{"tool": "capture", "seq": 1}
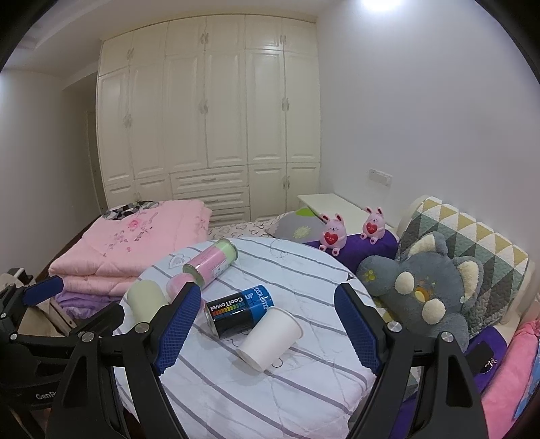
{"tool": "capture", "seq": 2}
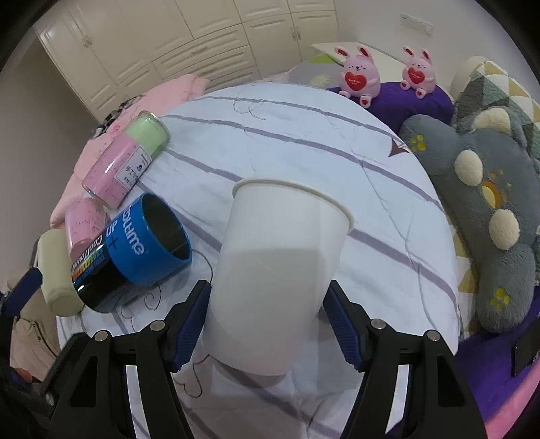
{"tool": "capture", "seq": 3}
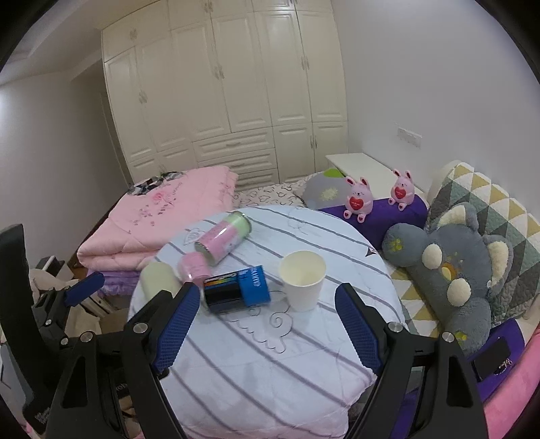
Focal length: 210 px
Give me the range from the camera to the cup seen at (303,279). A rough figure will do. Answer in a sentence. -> From where the picture was taken, the cup seen at (303,279) is about 0.3 m away.
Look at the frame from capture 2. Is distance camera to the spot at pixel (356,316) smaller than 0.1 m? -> Yes.
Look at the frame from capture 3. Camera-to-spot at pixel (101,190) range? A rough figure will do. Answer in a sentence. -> The spot at pixel (101,190) appears at a camera distance of 2.5 m.
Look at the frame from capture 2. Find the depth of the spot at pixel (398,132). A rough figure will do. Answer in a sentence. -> Measured from the camera, the spot at pixel (398,132) is 0.5 m away.
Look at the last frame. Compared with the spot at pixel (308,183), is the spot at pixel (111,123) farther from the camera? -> Yes.
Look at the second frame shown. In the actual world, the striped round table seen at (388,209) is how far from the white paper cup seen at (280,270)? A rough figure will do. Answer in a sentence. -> distance from the striped round table seen at (388,209) to the white paper cup seen at (280,270) is roughly 0.1 m
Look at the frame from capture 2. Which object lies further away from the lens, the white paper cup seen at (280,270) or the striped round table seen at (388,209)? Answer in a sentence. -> Given the white paper cup seen at (280,270) and the striped round table seen at (388,209), the farther one from the lens is the striped round table.
